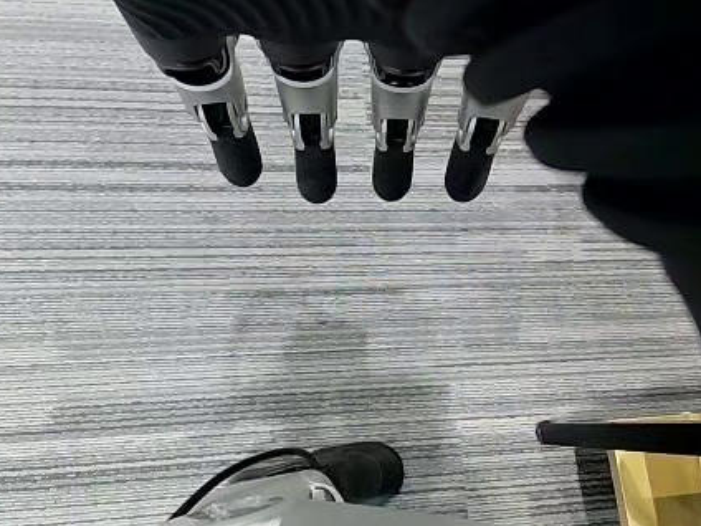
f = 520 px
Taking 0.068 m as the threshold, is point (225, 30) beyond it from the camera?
yes

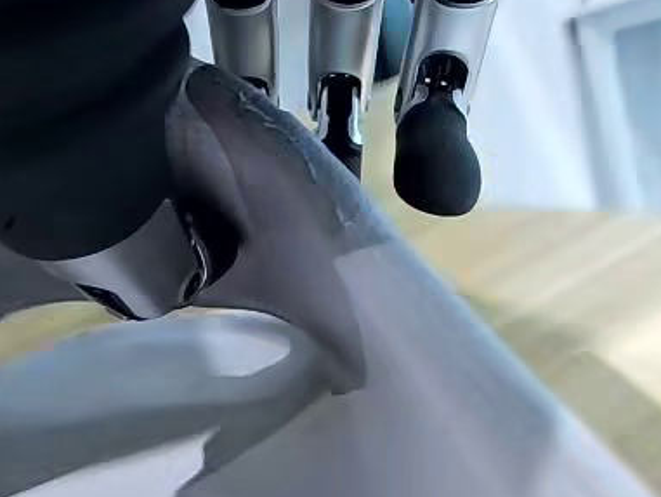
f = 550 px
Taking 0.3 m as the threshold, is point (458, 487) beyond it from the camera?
no

